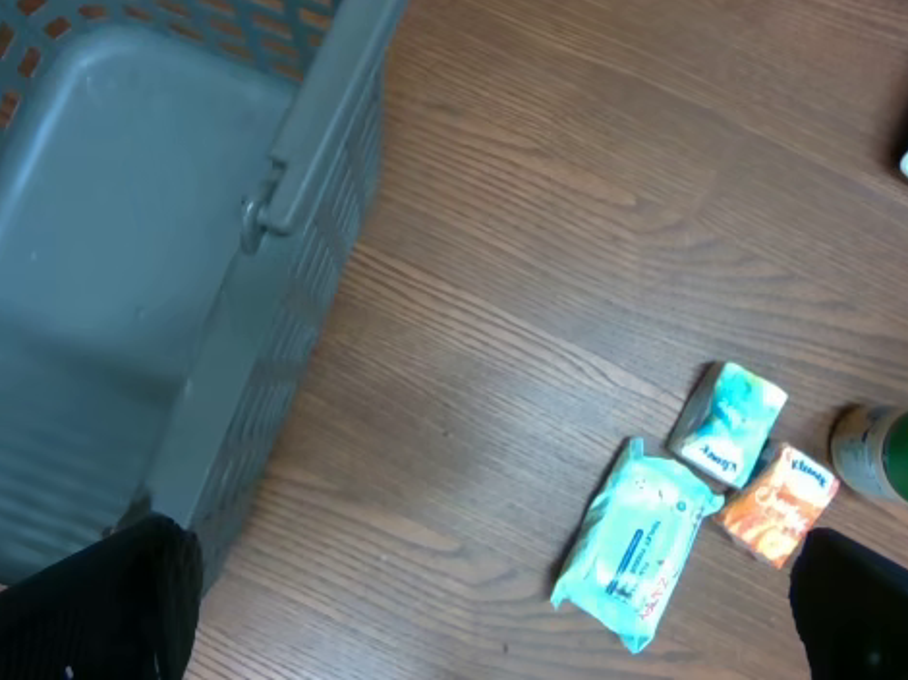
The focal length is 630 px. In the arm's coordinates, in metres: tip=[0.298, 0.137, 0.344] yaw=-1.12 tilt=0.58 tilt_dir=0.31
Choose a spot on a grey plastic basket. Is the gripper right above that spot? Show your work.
Grey plastic basket: at (126, 128)
Going straight down, the gripper lands at: (445, 440)
Offset right in the image ~ -0.221 m
Offset up in the image ~ 0.209 m
Image right, in the arm's axes = (cos(yaw), sin(yaw)) = (cos(-1.12), sin(-1.12)) = (0.436, -0.900)
Image up, in the arm's axes = (-sin(yaw), cos(yaw)) = (0.900, 0.436)
Move = offset right * image right + offset up * image up = -0.221 * (0.436, -0.900) + 0.209 * (0.900, 0.436) = (0.092, 0.290) m
Goal = tip + move = (0.298, 0.137) + (0.092, 0.290) = (0.390, 0.427) m
Length of the move = sqrt(0.092**2 + 0.290**2) = 0.304 m
Lined up (within 0.02 m)? 0.304 >= 0.02, so no
